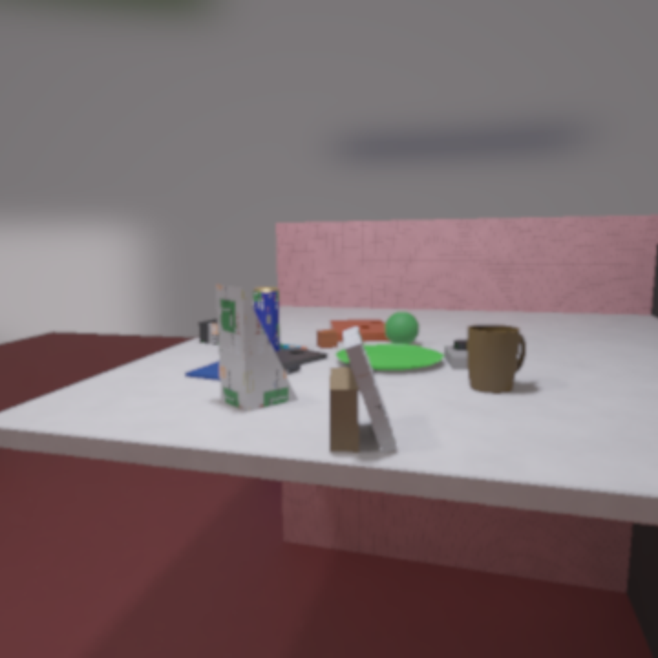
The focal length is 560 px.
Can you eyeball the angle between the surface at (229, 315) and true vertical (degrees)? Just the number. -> 0
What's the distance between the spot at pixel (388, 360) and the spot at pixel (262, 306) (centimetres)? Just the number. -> 26.9
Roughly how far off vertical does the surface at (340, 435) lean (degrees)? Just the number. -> 0
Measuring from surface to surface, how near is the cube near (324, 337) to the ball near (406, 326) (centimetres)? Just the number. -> 10.2
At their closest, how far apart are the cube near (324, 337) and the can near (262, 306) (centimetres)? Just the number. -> 8.9
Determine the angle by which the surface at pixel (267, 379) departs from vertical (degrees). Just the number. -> 0
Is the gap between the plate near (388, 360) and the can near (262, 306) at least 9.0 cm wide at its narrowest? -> yes
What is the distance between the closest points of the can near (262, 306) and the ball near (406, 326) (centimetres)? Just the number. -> 22.6
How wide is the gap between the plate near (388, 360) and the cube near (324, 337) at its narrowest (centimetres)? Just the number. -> 6.6
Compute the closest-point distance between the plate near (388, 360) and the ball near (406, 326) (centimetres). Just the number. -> 3.1
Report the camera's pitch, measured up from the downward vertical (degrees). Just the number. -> 80
